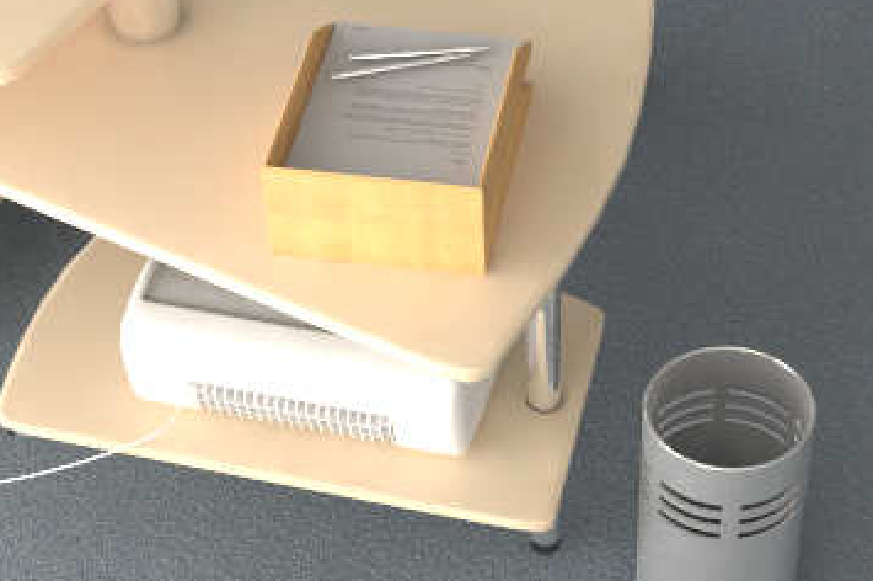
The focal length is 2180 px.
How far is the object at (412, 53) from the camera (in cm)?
236.8
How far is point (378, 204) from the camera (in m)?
2.307
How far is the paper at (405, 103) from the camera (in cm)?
230.8
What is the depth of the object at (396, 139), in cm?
229.5
